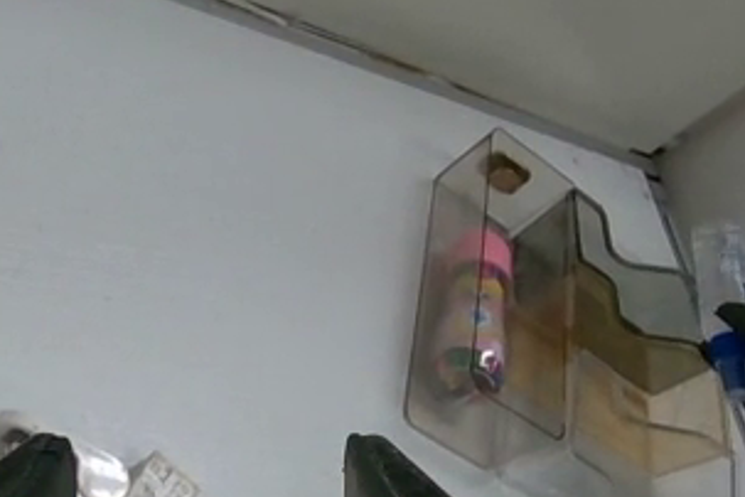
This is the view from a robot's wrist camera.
Q1. Which side edge of the frame is the organizer at pixel x=559, y=370 farthest from: left or right?
1. left 2. right
A1. 1.

Q2. Counting pixel columns from the left edge, does the organizer at pixel x=559, y=370 come after the middle column?
1. no 2. yes
A2. 2.

